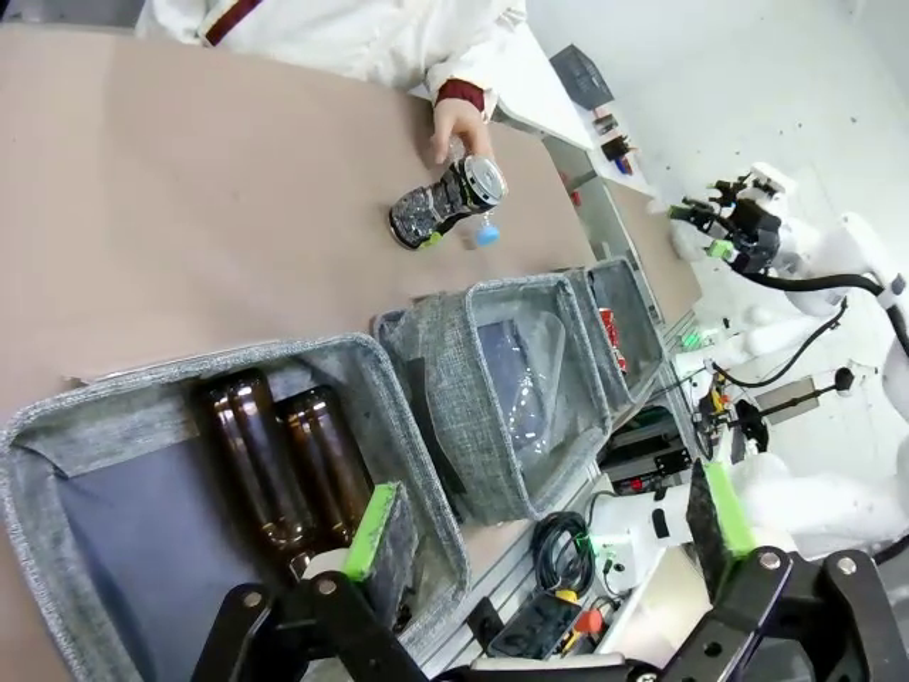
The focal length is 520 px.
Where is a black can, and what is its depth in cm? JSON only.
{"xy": [472, 188], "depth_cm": 48.6}
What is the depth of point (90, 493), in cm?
24.4
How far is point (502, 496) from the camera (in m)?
0.432
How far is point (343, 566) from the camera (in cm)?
10.6
